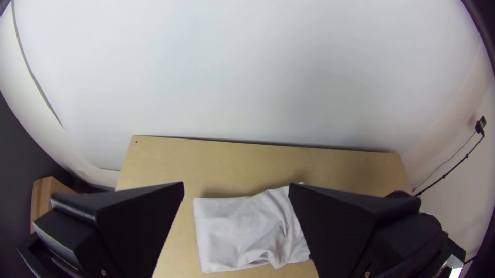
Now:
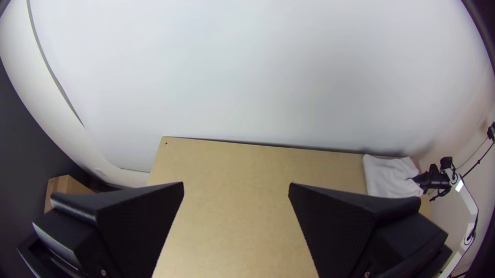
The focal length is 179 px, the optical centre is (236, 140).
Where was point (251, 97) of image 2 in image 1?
[213, 94]
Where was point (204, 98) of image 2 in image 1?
[168, 97]
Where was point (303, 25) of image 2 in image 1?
[260, 19]
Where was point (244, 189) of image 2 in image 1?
[210, 187]
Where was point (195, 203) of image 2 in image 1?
hidden
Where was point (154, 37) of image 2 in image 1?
[120, 40]
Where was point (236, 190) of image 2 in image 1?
[202, 188]
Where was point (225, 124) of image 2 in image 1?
[191, 122]
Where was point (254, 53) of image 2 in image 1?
[212, 50]
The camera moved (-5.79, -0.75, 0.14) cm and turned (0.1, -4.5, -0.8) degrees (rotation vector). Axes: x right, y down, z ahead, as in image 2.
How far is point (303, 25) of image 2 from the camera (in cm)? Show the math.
In image 1: (260, 19)
Lens distortion: too large to triangulate
Depth by eye ≈ 26.8 cm
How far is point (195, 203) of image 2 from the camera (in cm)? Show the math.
In image 1: hidden, so can't triangulate
Depth by eye ≈ 44.5 cm
